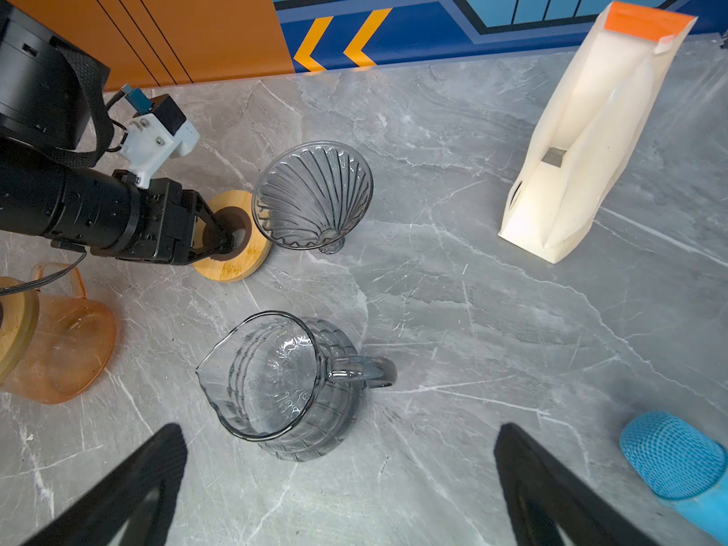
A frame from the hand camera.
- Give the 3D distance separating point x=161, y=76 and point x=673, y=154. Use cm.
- 75 cm
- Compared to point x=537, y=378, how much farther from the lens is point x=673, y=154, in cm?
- 6 cm
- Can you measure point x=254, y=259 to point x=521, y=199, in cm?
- 26 cm
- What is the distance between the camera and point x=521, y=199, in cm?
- 28 cm
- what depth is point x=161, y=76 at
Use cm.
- 53 cm
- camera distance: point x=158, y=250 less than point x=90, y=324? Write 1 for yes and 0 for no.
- 1
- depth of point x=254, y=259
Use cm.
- 32 cm
